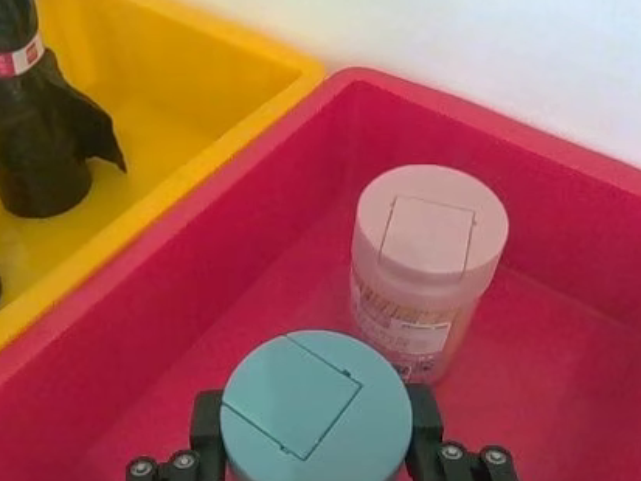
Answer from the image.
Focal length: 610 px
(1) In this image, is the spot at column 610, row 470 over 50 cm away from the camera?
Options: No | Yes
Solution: No
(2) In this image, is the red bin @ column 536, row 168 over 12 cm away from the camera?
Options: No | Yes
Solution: Yes
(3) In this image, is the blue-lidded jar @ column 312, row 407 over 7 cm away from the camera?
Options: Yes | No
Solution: Yes
